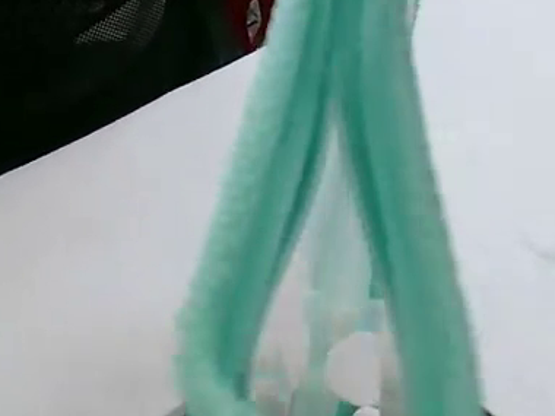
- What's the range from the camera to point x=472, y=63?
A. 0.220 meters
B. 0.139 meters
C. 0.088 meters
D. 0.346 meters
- D.
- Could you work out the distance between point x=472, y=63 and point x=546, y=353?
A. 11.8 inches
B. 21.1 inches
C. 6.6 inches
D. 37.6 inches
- C.
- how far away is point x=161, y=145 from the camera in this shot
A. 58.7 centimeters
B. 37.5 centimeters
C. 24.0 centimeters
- B.
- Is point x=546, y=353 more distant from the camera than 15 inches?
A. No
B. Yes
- A.
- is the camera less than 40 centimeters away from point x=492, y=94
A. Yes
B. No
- A.
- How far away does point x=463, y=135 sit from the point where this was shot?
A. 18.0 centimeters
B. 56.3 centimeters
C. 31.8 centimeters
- C.
